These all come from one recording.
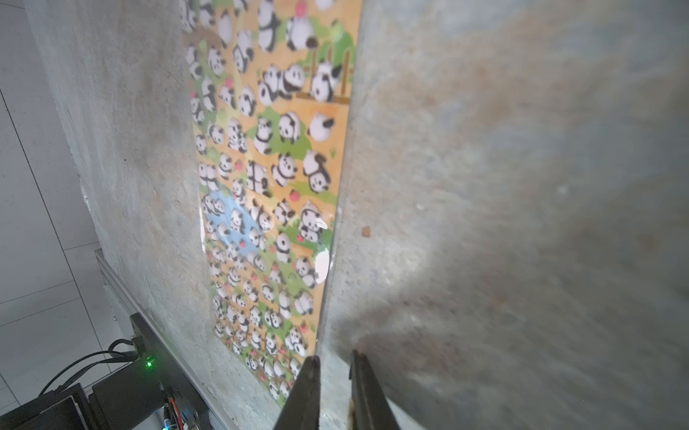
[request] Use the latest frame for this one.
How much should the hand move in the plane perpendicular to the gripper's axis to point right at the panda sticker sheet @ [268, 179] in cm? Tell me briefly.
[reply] 2.8 centimetres to the left and 6.0 centimetres up, roughly.
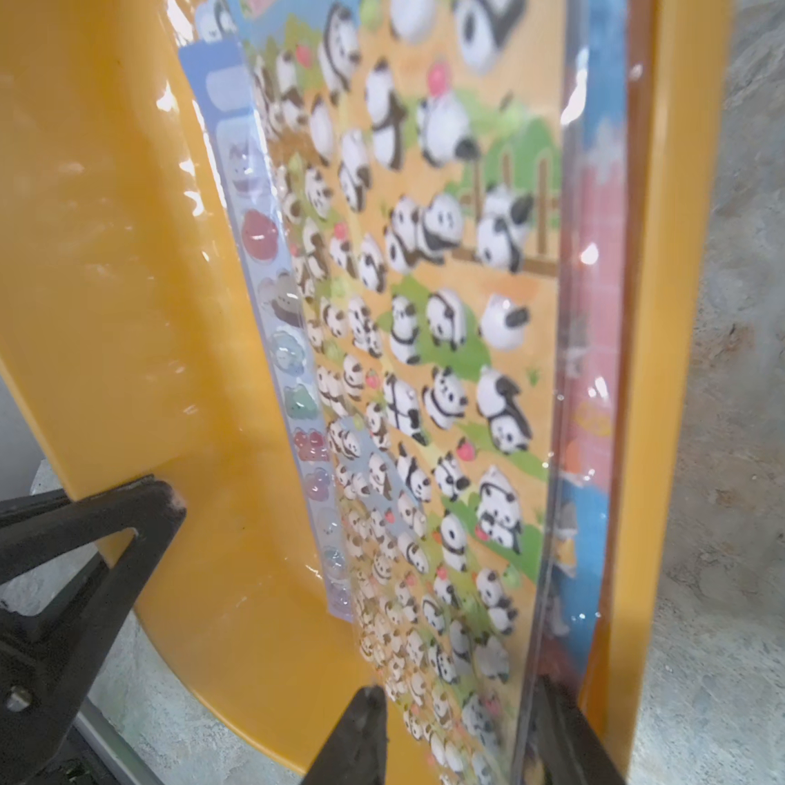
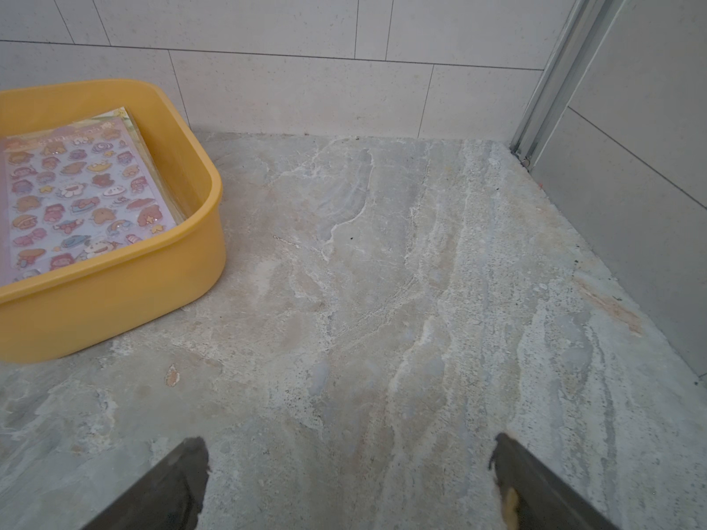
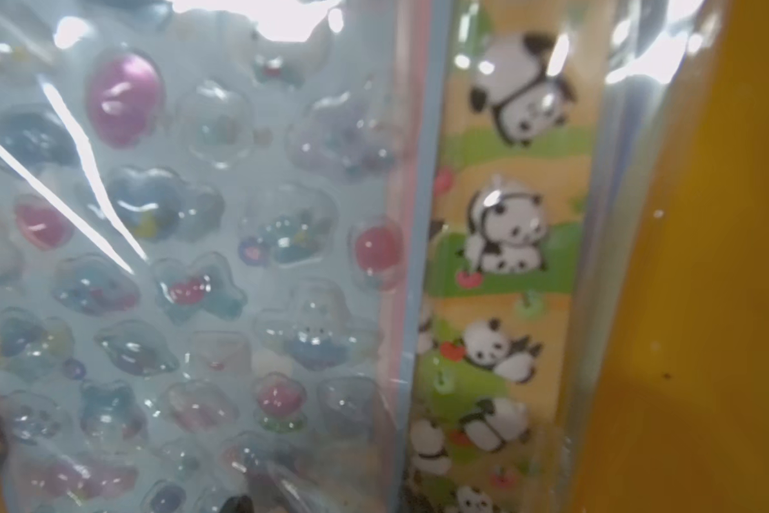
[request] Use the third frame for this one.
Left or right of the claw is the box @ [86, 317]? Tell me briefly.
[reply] For the box @ [86, 317], it's left.
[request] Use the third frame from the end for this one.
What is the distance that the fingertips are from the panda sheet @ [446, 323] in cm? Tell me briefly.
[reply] Around 7.0 centimetres to the panda sheet @ [446, 323].
